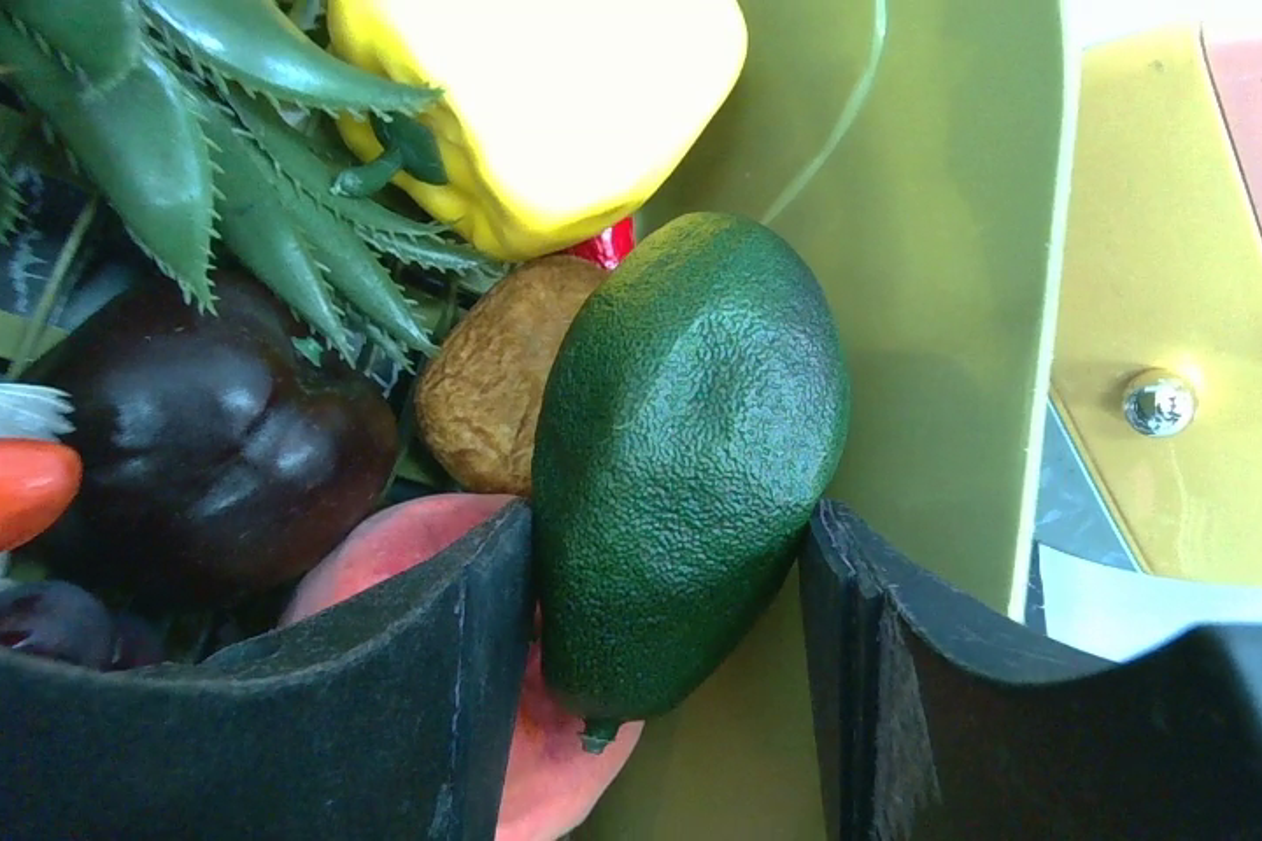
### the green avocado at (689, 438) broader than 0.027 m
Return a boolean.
true

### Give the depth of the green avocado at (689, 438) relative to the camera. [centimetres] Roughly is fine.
Depth: 12 cm.

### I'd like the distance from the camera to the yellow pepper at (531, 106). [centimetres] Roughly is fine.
Roughly 15 cm from the viewpoint.

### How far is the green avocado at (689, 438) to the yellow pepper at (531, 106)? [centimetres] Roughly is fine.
They're about 8 cm apart.

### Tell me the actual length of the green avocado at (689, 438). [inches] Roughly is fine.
It measures roughly 4 in.

